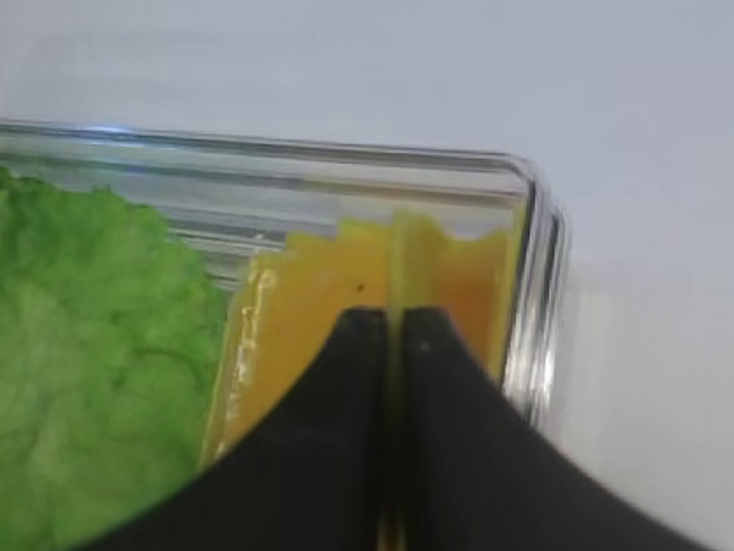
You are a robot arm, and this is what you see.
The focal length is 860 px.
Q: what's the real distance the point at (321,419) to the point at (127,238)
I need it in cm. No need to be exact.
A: Roughly 17 cm.
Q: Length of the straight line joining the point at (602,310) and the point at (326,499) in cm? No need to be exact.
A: Roughly 17 cm.
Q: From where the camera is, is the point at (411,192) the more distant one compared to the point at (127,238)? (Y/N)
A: N.
